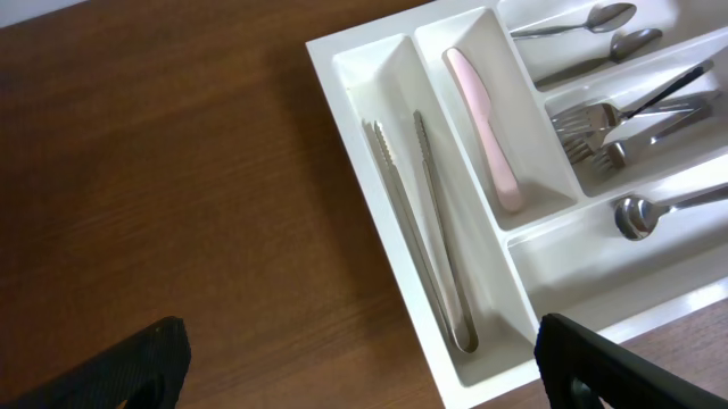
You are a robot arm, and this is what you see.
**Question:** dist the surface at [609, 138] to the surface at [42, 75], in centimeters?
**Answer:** Close to 57.6 cm.

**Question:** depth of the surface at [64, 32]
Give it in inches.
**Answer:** The depth is 14.7 in.

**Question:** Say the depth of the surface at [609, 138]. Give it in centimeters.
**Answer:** About 37.4 cm.

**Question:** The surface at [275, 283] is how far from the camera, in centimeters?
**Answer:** The depth is 34.5 cm.

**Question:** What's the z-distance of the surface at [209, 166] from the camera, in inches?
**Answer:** The depth is 14.1 in.

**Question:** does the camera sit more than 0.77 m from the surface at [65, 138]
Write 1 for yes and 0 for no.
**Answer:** 0

